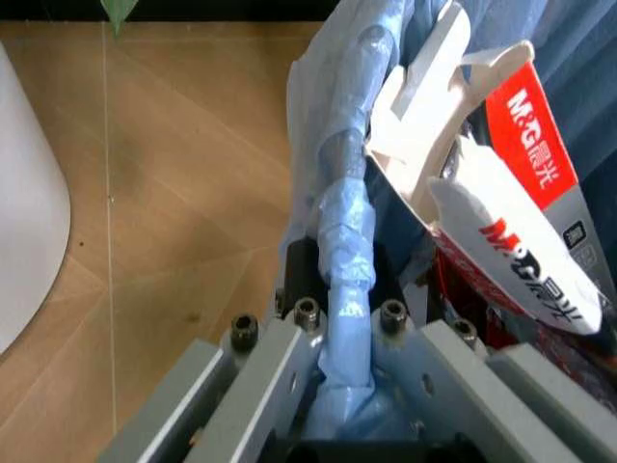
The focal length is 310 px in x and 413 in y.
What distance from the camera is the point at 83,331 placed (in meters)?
0.385

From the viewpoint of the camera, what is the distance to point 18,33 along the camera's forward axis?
549 millimetres

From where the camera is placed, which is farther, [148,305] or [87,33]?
[87,33]

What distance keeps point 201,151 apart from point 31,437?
0.359 meters

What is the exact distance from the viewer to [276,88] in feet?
2.131

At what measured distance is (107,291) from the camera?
1.346 ft

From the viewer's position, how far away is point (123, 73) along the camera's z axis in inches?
22.43

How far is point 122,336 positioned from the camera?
393 millimetres

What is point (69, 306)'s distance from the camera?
393 mm

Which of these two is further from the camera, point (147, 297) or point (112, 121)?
point (112, 121)

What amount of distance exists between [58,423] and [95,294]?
0.384 feet

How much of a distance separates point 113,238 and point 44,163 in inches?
4.14

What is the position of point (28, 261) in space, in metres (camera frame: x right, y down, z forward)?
(-0.315, 0.024, 0.349)

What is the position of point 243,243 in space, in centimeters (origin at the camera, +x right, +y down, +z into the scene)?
(-9.8, 1.2, 48.7)

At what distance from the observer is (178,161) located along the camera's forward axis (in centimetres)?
52.1

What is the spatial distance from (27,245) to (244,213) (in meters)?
0.270

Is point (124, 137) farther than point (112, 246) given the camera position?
Yes

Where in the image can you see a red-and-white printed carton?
(521, 240)
